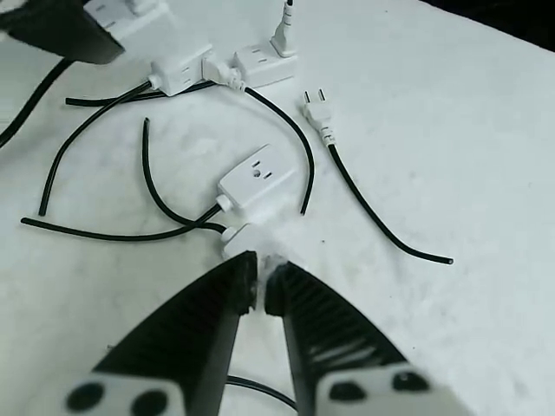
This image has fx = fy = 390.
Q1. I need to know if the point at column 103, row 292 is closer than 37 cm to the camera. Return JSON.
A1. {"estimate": true}

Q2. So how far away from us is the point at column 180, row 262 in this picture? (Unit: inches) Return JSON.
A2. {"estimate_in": 9.9}

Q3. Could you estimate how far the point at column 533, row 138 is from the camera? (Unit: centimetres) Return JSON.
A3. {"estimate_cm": 32.3}

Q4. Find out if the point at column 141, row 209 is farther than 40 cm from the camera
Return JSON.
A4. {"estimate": false}

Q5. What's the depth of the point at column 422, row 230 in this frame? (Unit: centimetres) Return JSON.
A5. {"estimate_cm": 27.5}

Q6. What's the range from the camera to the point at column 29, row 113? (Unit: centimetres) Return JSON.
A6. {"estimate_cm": 28.5}

